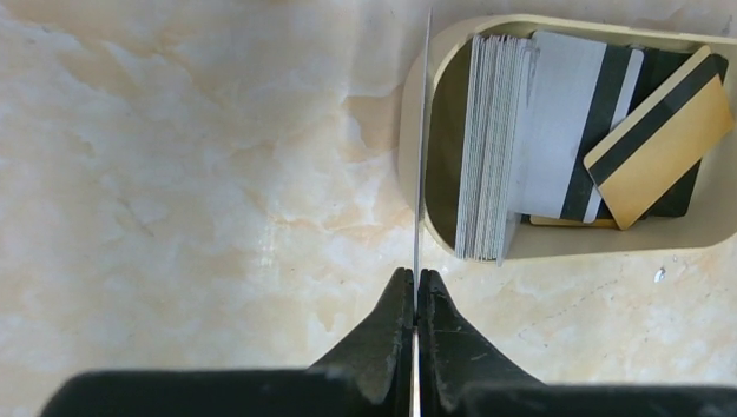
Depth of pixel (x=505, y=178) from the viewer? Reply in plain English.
Pixel (x=505, y=178) sits about 0.19 m away.
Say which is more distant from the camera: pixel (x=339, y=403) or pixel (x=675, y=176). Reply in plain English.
My answer is pixel (x=675, y=176).
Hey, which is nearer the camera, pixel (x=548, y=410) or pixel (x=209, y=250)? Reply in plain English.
I'd say pixel (x=548, y=410).
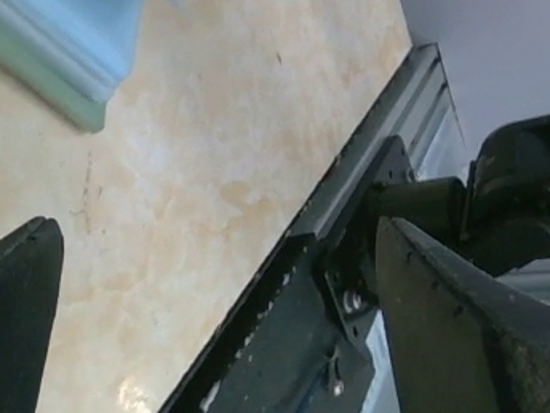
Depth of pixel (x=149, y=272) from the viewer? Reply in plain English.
Pixel (x=149, y=272) sits about 0.30 m away.
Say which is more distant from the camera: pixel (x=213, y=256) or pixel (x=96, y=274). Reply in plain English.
My answer is pixel (x=213, y=256).
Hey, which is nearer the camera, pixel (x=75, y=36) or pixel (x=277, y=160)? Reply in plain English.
I'd say pixel (x=75, y=36).
